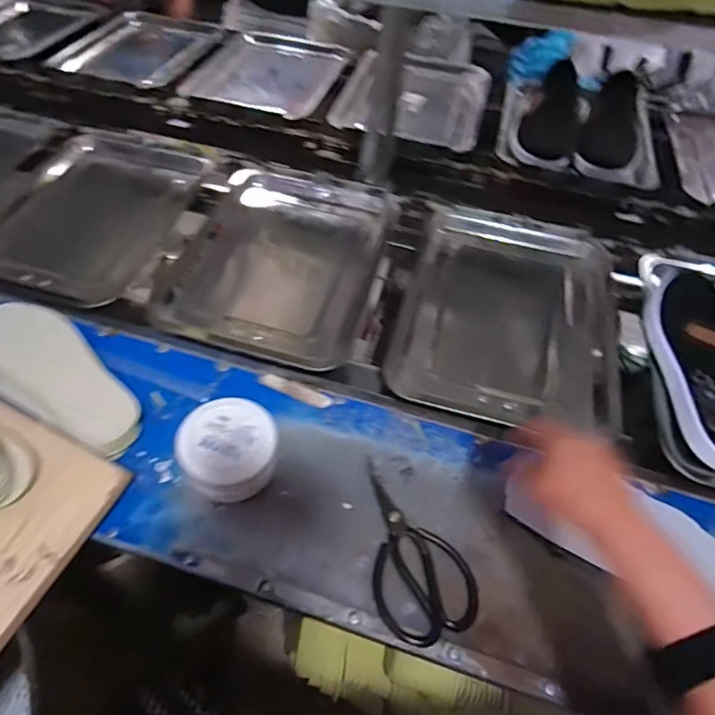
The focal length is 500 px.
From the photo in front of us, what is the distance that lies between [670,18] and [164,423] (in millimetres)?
638

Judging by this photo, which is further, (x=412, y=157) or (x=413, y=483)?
(x=412, y=157)

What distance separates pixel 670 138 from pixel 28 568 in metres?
1.245

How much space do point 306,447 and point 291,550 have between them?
117 mm

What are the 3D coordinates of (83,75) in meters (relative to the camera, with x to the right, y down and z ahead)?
(-0.579, -0.592, 1.007)

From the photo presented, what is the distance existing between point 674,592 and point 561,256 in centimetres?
53.6

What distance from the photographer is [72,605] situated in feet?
2.691

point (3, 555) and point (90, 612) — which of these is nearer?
point (3, 555)

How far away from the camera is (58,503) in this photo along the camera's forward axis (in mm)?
463

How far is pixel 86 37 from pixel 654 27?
3.965 feet

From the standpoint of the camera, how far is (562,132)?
0.957 metres

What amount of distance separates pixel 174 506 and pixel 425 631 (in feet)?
0.934

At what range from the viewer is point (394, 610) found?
0.481 meters

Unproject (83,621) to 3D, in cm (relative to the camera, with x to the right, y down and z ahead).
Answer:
(-48.2, 46.3, 83.0)

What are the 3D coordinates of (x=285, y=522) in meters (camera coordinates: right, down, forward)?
(-0.079, 0.177, 0.525)

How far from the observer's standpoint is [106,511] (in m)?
0.479

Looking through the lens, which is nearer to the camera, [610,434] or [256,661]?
[610,434]

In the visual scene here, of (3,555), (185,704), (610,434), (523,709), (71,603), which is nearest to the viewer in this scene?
(3,555)

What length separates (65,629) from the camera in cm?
81.2

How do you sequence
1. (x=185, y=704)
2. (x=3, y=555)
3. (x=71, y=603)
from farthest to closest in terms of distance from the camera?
(x=71, y=603) → (x=185, y=704) → (x=3, y=555)

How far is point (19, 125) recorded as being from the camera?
827mm

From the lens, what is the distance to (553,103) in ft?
3.220

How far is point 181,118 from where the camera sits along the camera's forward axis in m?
0.961
